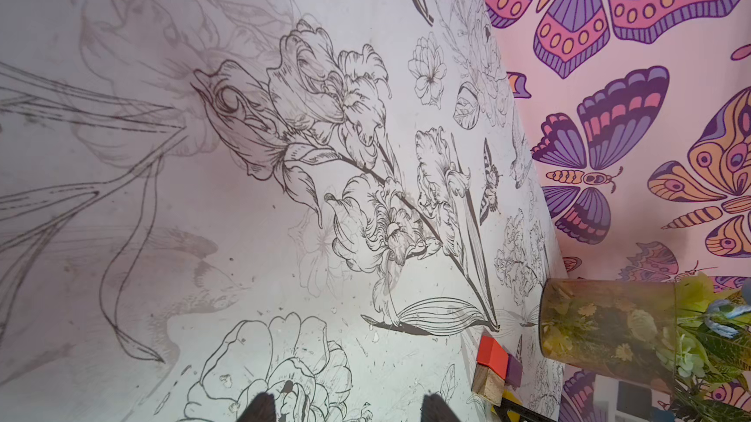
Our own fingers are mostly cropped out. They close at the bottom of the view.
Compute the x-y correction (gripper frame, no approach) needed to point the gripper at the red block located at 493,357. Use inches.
right 6.6 in, then down 6.9 in
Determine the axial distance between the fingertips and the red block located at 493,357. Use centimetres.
18.6 cm
